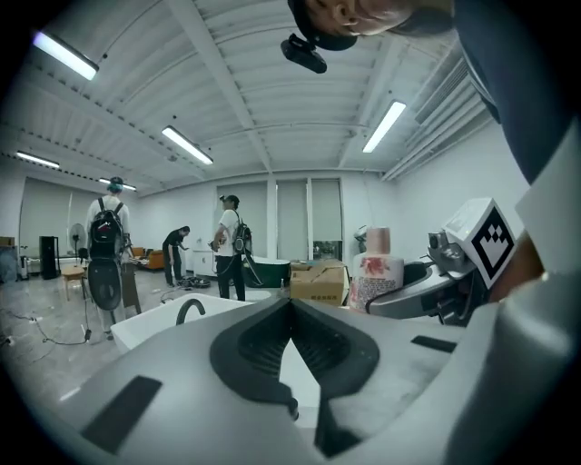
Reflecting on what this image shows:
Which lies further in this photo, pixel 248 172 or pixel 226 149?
pixel 248 172

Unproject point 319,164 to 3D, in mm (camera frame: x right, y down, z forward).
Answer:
(748, -1749, 3328)

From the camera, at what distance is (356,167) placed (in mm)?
3213

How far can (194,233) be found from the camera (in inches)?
150.49

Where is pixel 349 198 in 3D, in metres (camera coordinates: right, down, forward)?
(1.543, -0.878, 3.392)

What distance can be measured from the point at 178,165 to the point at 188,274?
3076 millimetres

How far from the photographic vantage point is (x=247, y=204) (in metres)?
3.80

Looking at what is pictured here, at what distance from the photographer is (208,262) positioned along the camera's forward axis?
3.21 meters

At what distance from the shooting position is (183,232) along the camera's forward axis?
2614mm

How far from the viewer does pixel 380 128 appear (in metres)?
1.53

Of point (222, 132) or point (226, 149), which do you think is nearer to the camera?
point (222, 132)

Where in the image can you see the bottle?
(374,273)

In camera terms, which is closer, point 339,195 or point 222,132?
point 222,132

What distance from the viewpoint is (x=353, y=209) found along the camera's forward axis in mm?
3362

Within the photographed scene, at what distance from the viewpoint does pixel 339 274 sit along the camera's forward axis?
6.110 feet

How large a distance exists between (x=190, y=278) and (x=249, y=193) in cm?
273.5

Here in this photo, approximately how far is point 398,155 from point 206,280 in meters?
5.73

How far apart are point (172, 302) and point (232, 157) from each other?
3.34 meters
